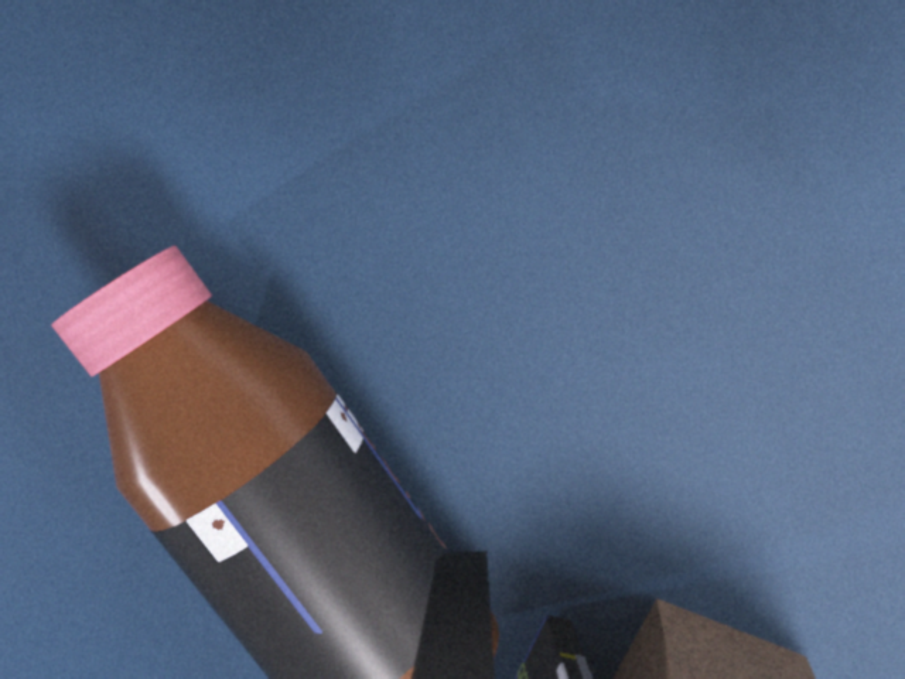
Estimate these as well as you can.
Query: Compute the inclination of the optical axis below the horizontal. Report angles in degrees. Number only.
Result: 71
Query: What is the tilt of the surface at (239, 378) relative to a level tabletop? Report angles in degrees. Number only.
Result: 58
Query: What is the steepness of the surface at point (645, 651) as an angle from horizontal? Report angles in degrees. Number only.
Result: 90
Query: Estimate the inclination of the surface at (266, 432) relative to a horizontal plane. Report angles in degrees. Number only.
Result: 45
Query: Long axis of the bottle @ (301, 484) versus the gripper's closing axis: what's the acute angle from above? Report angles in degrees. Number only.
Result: 59
